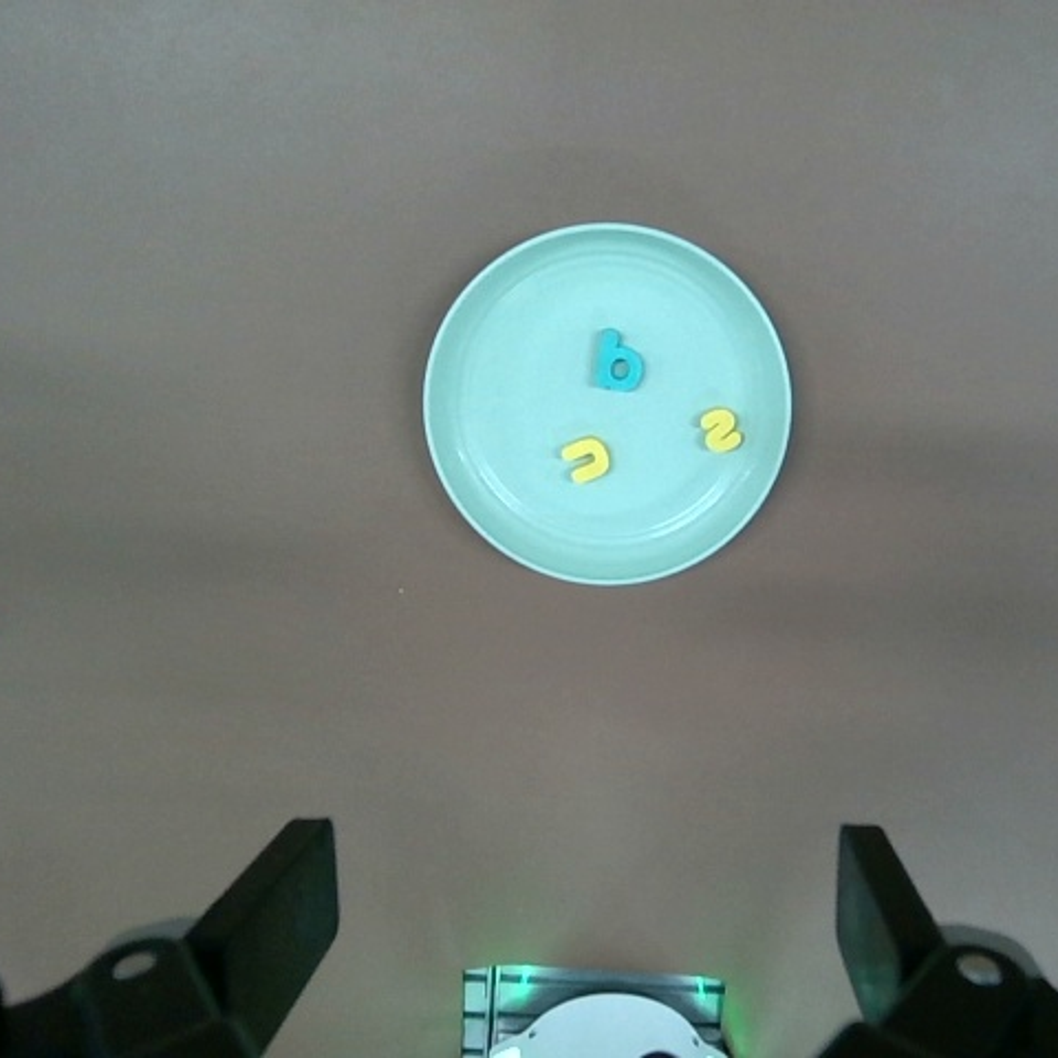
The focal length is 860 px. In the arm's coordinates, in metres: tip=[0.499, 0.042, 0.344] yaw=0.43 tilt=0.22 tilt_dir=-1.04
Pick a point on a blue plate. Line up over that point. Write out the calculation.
Blue plate: pixel (609, 397)
Spot straight below the gripper: (611, 441)
Gap right in the image ~ -0.001 m
Gap up in the image ~ 0.025 m
Image right, in the arm's axes = (cos(yaw), sin(yaw)) = (cos(0.43), sin(0.43)) = (0.909, 0.417)
Image up, in the arm's axes = (-sin(yaw), cos(yaw)) = (-0.417, 0.909)
Move = gap right * image right + gap up * image up = -0.001 * (0.909, 0.417) + 0.025 * (-0.417, 0.909) = (-0.011, 0.022) m
New position = tip + move = (0.499, 0.042) + (-0.011, 0.022) = (0.488, 0.064) m
Distance to move = sqrt((-0.011)**2 + 0.022**2) = 0.025 m
Lined up to begin with (within 0.02 m)? 0.025 >= 0.02, so no
